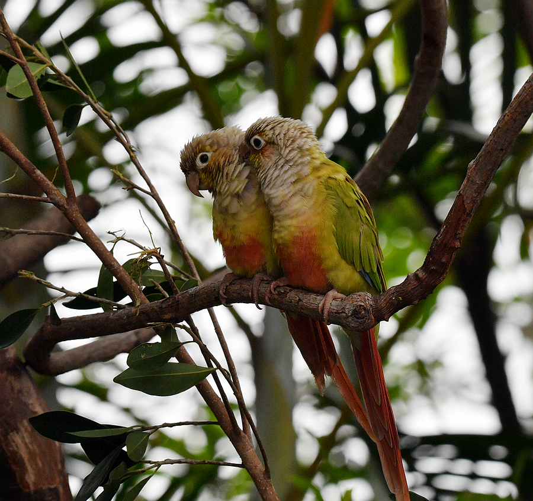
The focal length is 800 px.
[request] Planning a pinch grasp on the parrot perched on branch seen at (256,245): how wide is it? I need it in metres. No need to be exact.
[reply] 0.05
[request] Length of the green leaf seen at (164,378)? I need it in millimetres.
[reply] 56
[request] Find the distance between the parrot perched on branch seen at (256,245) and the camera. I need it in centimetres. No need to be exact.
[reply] 54
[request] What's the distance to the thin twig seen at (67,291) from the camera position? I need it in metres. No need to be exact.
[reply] 0.45
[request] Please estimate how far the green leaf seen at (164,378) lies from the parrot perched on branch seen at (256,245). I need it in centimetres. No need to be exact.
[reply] 13
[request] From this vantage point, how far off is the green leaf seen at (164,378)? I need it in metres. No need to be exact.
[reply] 0.45
